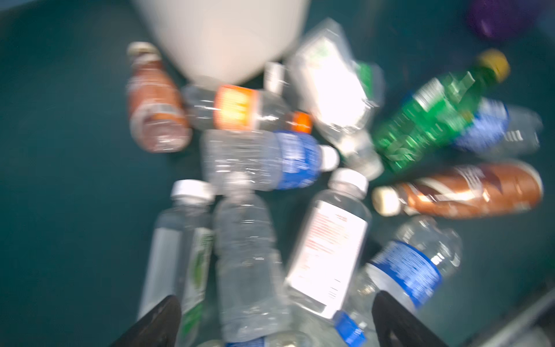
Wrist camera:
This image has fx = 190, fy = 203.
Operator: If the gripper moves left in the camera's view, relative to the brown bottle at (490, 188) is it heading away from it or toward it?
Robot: Away from it.
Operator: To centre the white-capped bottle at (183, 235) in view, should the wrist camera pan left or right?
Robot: Left.
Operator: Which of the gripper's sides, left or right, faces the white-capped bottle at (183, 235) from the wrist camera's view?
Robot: Left.
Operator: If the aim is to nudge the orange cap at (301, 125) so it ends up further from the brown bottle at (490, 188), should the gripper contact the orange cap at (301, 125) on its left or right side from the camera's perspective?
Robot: Right.
